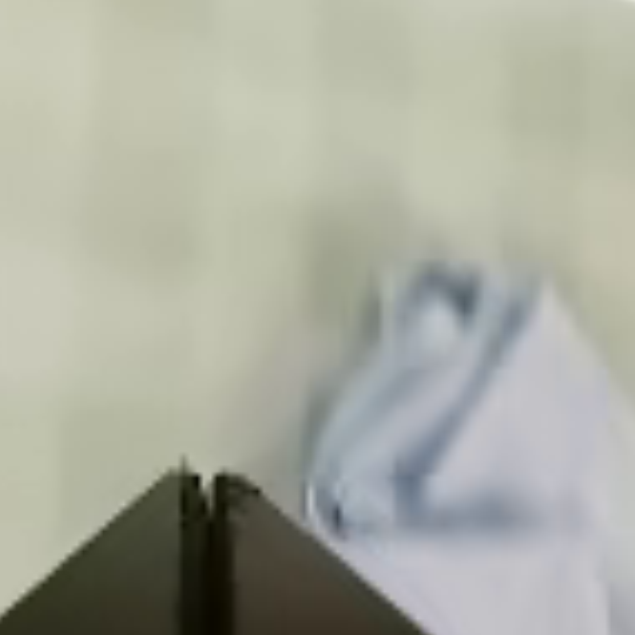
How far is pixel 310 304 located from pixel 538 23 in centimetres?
15.1

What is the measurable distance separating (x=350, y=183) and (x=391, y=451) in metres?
0.089

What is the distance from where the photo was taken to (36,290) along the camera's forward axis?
1.530 feet

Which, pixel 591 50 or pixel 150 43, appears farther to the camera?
pixel 591 50

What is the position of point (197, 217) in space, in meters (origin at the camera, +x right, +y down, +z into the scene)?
(-0.037, -0.031, 0.499)

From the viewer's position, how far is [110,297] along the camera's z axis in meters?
0.479

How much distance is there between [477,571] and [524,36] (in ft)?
0.634

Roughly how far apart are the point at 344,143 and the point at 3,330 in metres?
0.139

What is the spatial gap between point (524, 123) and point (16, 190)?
201mm

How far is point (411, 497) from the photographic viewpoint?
53.2 cm

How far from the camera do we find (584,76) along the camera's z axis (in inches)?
23.64

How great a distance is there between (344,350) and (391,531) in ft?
0.198

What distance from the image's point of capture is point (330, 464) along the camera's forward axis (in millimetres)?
516

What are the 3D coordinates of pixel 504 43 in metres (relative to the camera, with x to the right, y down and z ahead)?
(0.067, -0.099, 0.580)

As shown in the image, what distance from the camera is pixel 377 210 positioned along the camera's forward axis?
0.538m

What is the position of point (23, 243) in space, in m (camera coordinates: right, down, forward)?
(-0.086, -0.021, 0.465)

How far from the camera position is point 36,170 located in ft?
1.544

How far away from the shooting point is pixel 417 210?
0.548 m

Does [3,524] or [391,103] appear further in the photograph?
[391,103]

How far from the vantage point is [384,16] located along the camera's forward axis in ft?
1.807
